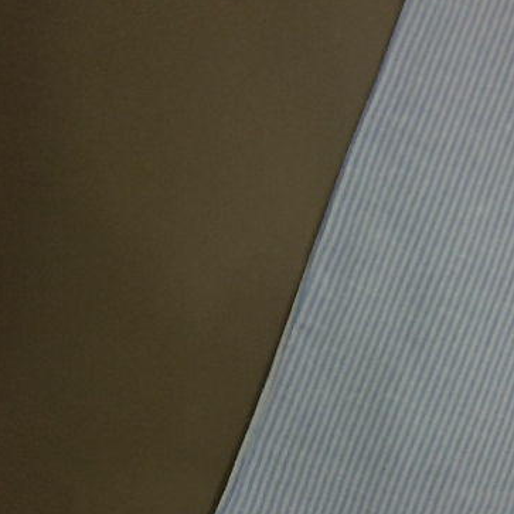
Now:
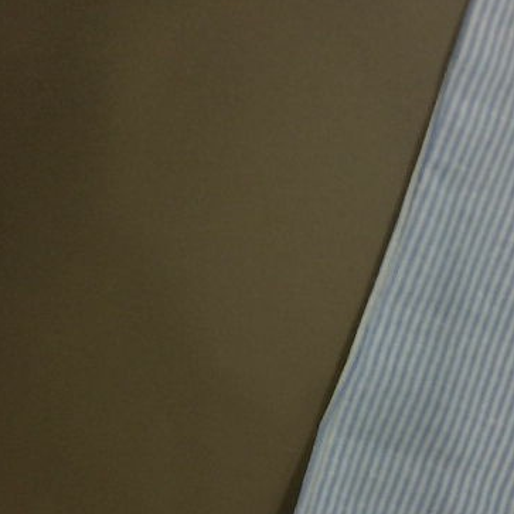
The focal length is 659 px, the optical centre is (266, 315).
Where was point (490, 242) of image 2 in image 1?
[347, 389]
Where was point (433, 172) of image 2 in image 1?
[300, 331]
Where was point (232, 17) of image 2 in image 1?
[136, 198]
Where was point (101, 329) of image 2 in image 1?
[15, 460]
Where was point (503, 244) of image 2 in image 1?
[357, 390]
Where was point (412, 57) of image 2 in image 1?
[286, 234]
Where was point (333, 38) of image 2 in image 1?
[220, 218]
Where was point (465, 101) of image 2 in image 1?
[328, 272]
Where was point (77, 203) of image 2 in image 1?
out of view
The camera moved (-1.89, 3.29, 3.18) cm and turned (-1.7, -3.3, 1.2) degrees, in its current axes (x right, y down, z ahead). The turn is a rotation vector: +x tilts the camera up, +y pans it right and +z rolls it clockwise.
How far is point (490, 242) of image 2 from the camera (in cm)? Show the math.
Same point in image 1: (347, 389)
Lens distortion: small
Corrected for the turn = (347, 389) rotated by (1.7, 3.3, -1.2) degrees = (387, 368)
Shift in y = 368 - 242 = 126 px
Pixels from centre = 368 - 315 = 53 px
Depth = (focal length * move down - pixels from centre * move ahead) / shift = (659 * 3.29 - 53 * 3.18) / 126 = (2168.11 - 168.54) / 126 = 1999.57 / 126 = 15.9 cm
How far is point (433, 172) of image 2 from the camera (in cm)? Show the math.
Same point in image 1: (300, 331)
Lens distortion: small
Corrected for the turn = (300, 331) rotated by (1.7, 3.3, -1.2) degrees = (338, 310)
Shift in y = 310 - 172 = 138 px
Pixels from centre = 310 - 315 = -5 px
Depth = (focal length * move down - pixels from centre * move ahead) / shift = (659 * 3.29 - (-5) * 3.18) / 138 = (2168.11 - (-15.9)) / 138 = 2184.01 / 138 = 15.8 cm
